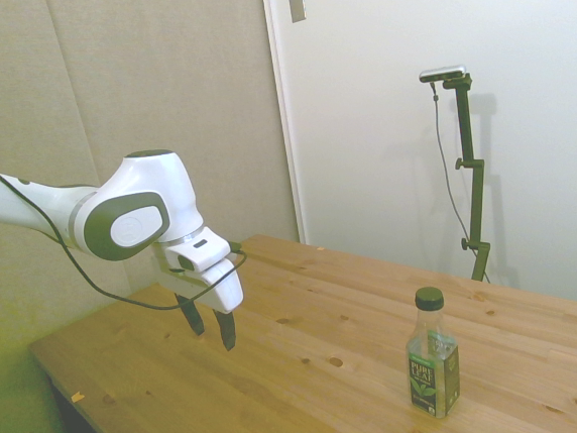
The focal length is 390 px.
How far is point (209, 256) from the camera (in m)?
0.58
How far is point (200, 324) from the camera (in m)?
0.72
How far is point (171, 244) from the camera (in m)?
0.59
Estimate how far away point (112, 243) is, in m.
0.50
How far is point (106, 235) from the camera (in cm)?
49.4
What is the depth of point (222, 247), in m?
0.59
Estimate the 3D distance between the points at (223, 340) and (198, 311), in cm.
9.0
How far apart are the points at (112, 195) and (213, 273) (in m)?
0.17
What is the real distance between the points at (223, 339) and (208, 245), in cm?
17.6
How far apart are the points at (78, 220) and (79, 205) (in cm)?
2.5
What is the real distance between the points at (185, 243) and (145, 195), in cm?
10.1
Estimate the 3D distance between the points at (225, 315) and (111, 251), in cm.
21.6
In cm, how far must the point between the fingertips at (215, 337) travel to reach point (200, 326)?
4.2
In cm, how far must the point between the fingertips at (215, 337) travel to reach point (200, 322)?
4.4
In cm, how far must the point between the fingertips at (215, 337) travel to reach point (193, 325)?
4.8
